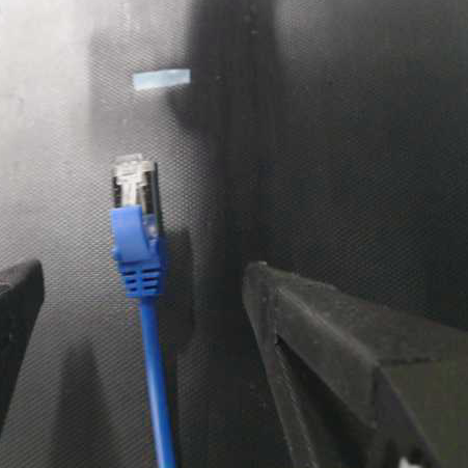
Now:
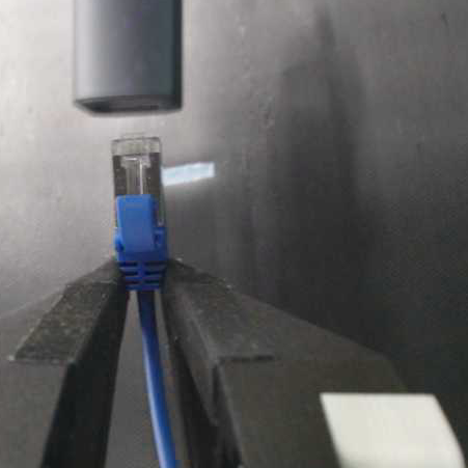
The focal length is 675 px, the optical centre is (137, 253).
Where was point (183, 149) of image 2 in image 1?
[159, 54]
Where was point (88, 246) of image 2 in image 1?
[50, 149]
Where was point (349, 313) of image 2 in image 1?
[328, 229]
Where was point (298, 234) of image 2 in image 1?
[278, 145]
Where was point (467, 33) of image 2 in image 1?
out of view
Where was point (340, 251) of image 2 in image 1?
[322, 164]
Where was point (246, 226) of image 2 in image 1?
[222, 135]
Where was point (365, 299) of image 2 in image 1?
[347, 215]
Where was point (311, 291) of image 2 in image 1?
[289, 204]
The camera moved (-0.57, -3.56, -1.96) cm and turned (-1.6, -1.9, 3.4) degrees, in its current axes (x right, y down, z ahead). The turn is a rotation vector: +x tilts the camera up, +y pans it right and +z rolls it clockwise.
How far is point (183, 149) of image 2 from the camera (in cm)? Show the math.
In image 1: (159, 54)
Lens distortion: small
Corrected for the turn = (159, 54) rotated by (1.6, 1.9, -3.4) degrees = (169, 31)
Disparity in y = 31 - 149 = -118 px
Pixels from centre = 31 - 253 = -222 px
Depth = (focal length * move down - pixels from centre * move ahead) / disparity = (675 * (-3.56) - (-222) * (-1.96)) / (-118) = (-2403 - 435.12) / (-118) = -2838.12 / (-118) = 24.1 cm
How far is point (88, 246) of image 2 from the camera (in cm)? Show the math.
In image 1: (50, 149)
Lens distortion: small
Corrected for the turn = (50, 149) rotated by (1.6, 1.9, -3.4) degrees = (66, 135)
Disparity in y = 135 - 246 = -111 px
Pixels from centre = 135 - 253 = -118 px
Depth = (focal length * move down - pixels from centre * move ahead) / disparity = (675 * (-3.56) - (-118) * (-1.96)) / (-111) = (-2403 - 231.28) / (-111) = -2634.28 / (-111) = 23.7 cm
